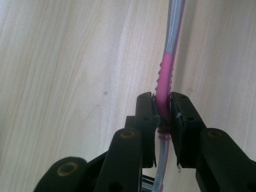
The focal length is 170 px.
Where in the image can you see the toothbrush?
(165, 68)

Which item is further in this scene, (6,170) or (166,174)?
(6,170)

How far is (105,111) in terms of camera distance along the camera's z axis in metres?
0.18

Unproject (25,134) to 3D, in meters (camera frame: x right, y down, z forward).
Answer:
(-0.107, 0.041, 0.191)

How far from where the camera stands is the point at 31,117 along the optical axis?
19.1 centimetres

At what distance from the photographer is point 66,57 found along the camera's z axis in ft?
0.61

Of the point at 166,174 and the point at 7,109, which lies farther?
the point at 7,109

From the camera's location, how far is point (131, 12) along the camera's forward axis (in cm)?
18.0

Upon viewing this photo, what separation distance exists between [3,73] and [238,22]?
250 millimetres

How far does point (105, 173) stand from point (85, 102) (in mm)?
137

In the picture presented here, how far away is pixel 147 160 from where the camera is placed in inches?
3.12

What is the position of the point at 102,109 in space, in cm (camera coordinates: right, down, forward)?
(-2.5, 1.4, 18.2)

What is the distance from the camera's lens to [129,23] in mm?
180

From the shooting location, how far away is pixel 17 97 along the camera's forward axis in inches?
7.59

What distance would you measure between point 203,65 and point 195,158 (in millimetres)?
120

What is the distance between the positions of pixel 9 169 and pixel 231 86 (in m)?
0.24

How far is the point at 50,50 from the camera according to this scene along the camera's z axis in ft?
0.62
